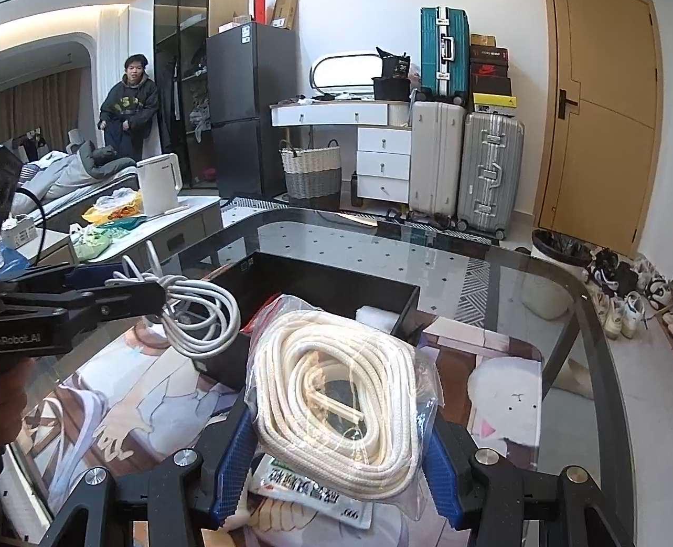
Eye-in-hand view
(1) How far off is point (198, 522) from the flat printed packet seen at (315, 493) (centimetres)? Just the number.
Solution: 14.2
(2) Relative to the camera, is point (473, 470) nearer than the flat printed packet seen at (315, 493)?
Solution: Yes.
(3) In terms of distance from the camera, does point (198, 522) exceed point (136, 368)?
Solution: No.
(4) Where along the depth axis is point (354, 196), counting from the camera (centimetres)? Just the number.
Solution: 213.6
